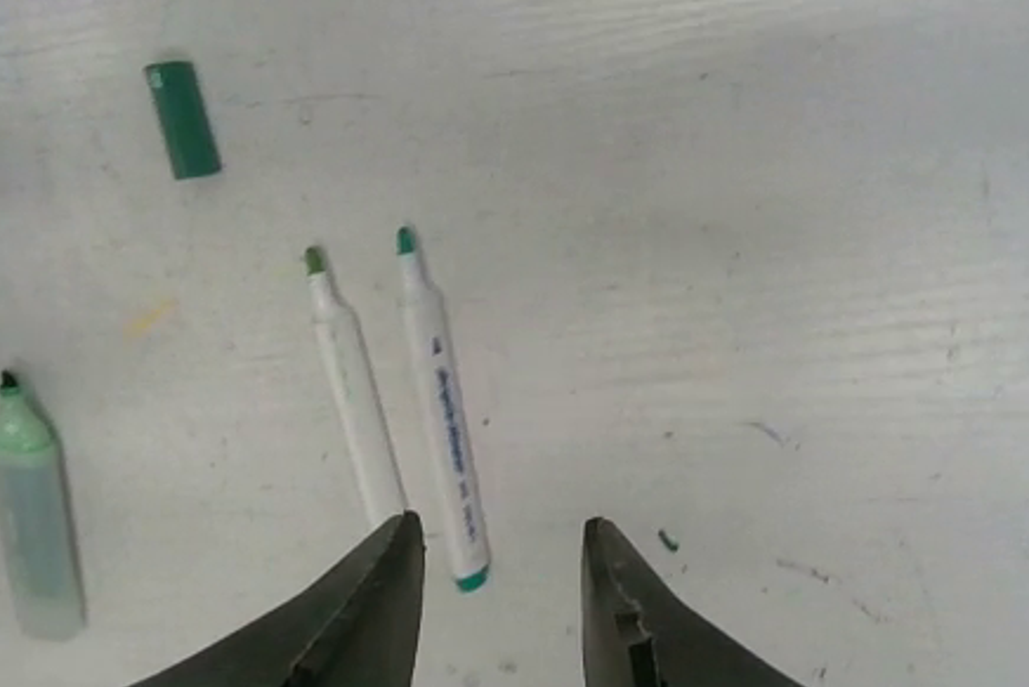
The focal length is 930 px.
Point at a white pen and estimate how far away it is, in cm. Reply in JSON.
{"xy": [425, 317], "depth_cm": 26.4}
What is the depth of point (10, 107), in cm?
26.8
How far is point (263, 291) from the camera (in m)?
0.274
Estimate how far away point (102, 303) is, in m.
0.287
